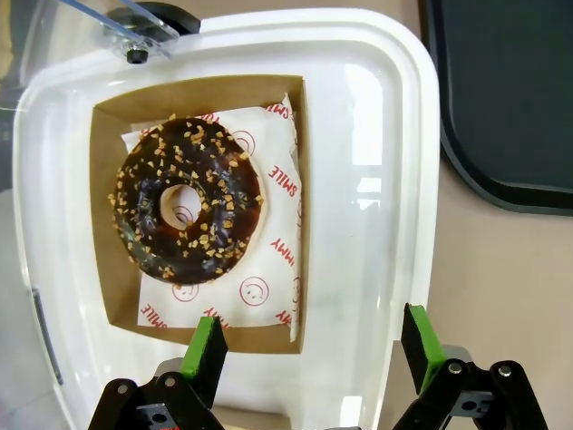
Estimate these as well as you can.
Q: Could you estimate how far point (154,187) is from the camera? No need to be exact.
A: I'd estimate 17 cm.
Q: Depth of point (449,192) from the viewer? No need to be exact.
A: I'd say 18 cm.
Q: Find the depth of point (404,229). No need to be exact.
A: Somewhere near 17 cm.
Q: Estimate depth: point (46,34). No need to be exact.
A: 21 cm or so.
Q: Let me know the depth of point (273,302). No need to be exact.
A: Point (273,302) sits about 19 cm away.
Q: Is point (33,370) nearer to the camera than point (503,69), or the other way round?
A: Point (503,69), I think.
Q: Length of the straight line joining point (273,302) and point (503,69)? No need to be exact.
A: Roughly 20 cm.
